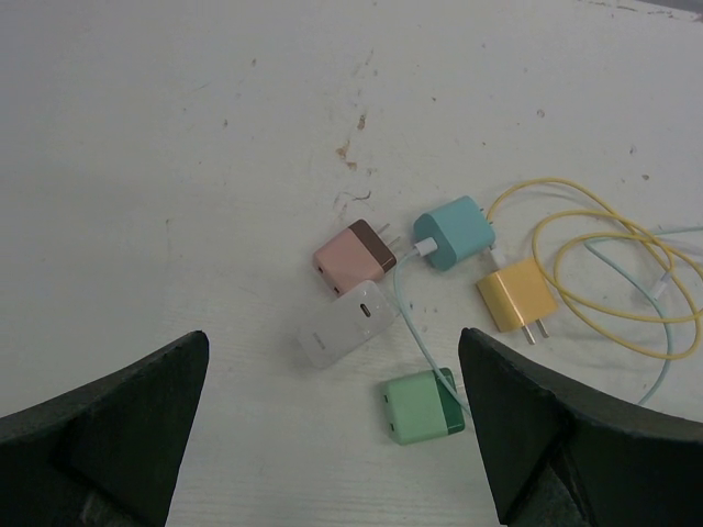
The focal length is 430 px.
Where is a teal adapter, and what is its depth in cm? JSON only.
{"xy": [459, 230], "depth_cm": 29.6}
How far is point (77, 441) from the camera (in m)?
0.078
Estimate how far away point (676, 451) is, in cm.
5.1
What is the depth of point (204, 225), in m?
0.304
